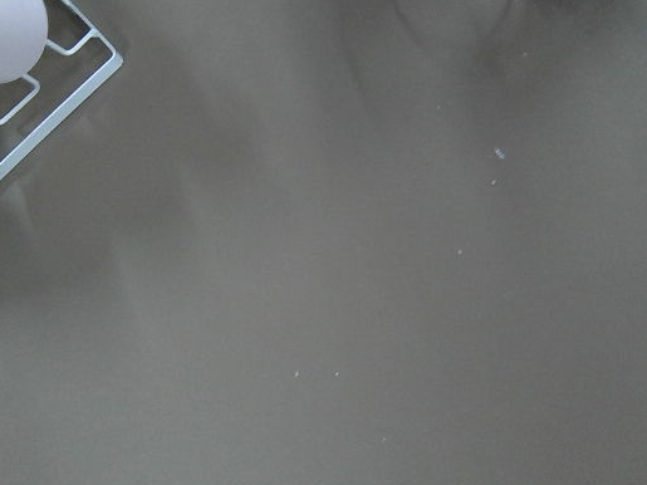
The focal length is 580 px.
Please estimate how far the spot at 91,94 lies from the spot at 405,430.
A) 31.5 centimetres B) 57.9 centimetres
A)
Please estimate how far the spot at 589,241 lies from the spot at 400,1.
A) 20.3 centimetres B) 13.1 centimetres
A)
Please estimate how far the spot at 489,117 lies from the spot at 377,174.
A) 1.8 centimetres B) 8.2 centimetres C) 3.9 centimetres D) 0.9 centimetres
B)
